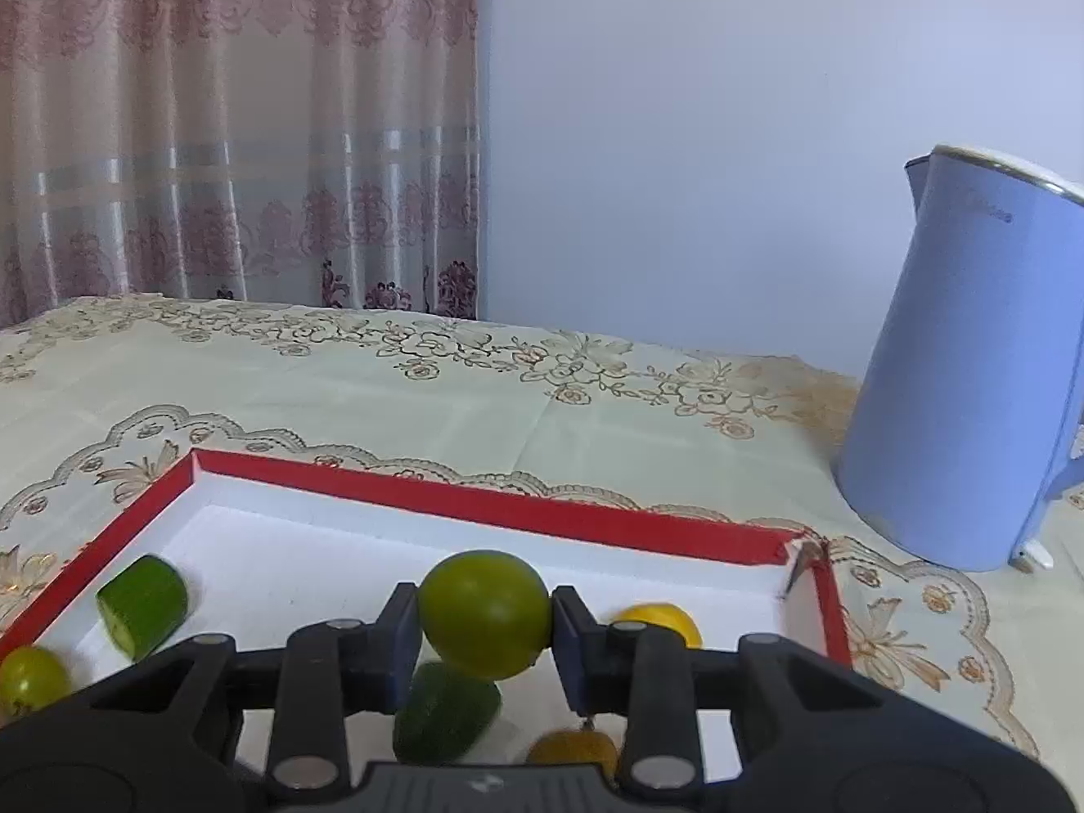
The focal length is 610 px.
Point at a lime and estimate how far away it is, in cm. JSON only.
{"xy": [483, 604], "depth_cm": 12.8}
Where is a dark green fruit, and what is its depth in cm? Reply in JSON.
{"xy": [451, 707], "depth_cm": 18.8}
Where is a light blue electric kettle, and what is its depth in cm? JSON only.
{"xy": [955, 456], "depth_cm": 26.4}
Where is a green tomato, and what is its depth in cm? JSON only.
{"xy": [33, 674], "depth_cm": 17.4}
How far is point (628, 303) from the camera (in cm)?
114.3
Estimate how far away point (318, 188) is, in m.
1.027
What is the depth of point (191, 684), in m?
0.073
